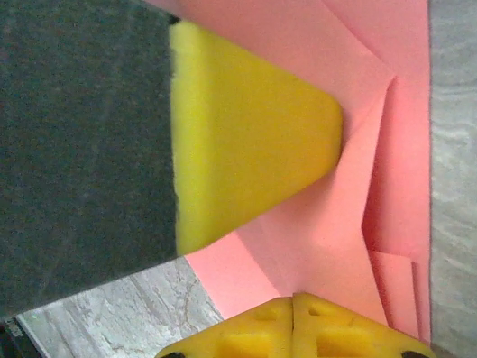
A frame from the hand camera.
> what's the in-plane offset to the pink-red paper at pixel [343, 26] from the tool tip's line
No need to be exact. Reply in plain English.
Just 1 cm right and 7 cm up.
